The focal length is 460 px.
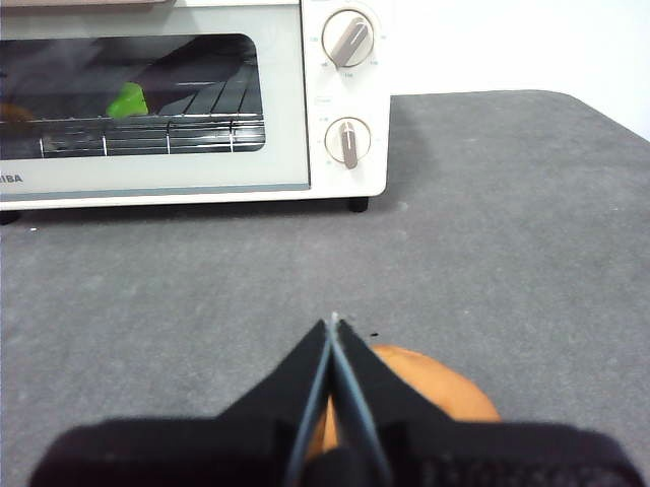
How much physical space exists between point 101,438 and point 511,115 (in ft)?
2.259

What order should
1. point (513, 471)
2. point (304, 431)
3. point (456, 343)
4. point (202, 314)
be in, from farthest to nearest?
point (202, 314), point (456, 343), point (304, 431), point (513, 471)

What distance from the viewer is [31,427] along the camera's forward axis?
24.1 cm

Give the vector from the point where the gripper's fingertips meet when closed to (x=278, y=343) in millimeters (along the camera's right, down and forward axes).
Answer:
(-34, 39, 157)

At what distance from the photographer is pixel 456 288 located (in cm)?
33.5

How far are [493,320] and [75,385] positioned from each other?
260 millimetres

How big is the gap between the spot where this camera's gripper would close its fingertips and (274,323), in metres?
0.179

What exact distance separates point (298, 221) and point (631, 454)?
0.288 m

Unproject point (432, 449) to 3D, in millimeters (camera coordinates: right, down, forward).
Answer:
(12, 24, 54)

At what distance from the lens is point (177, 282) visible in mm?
341

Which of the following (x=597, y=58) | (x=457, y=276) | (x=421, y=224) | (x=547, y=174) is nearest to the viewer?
(x=457, y=276)

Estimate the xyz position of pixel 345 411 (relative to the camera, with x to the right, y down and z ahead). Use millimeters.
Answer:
(3, 37, 100)

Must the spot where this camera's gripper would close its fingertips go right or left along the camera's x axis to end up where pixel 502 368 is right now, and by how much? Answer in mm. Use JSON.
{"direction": "right", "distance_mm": 101}

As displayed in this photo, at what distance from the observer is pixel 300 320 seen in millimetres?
308

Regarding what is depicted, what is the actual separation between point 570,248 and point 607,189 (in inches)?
5.20

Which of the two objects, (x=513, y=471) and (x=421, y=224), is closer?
(x=513, y=471)

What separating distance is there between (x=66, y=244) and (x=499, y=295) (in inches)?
13.67

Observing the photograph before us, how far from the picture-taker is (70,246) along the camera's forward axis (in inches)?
14.99

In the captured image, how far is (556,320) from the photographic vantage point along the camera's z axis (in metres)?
0.307

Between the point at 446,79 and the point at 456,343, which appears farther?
the point at 446,79

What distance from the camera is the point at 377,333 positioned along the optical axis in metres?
0.298

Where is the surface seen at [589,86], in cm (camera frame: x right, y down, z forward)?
(41.2, -25.0, 74.0)

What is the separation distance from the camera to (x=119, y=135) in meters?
0.365

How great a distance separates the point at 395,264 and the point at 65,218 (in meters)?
0.300

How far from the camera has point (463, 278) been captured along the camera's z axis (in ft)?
1.132

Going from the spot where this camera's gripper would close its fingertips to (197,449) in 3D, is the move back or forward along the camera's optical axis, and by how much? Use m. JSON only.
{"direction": "back", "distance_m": 0.080}

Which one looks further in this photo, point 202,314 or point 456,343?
point 202,314
